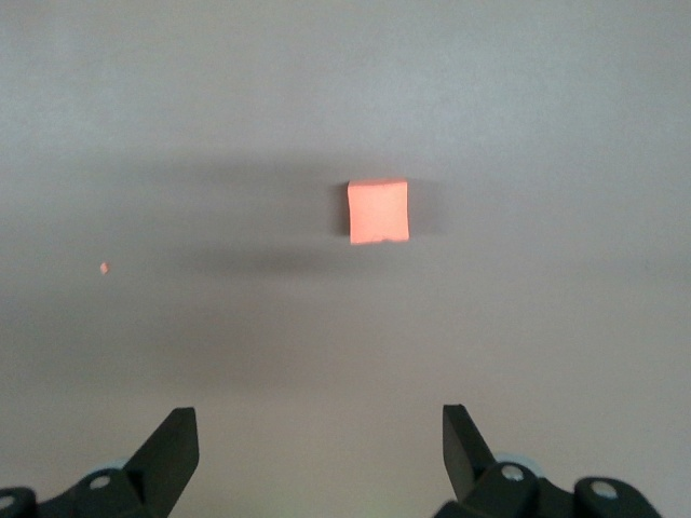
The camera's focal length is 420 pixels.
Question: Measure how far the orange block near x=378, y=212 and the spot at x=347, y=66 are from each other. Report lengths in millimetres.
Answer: 162 millimetres

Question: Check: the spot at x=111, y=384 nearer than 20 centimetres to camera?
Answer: no

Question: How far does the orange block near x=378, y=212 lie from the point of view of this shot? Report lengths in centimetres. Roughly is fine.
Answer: 44 centimetres

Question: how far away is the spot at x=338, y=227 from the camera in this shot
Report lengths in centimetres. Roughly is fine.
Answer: 50 centimetres

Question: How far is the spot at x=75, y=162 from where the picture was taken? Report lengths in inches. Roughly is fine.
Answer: 19 inches

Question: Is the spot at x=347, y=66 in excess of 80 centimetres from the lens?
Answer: no

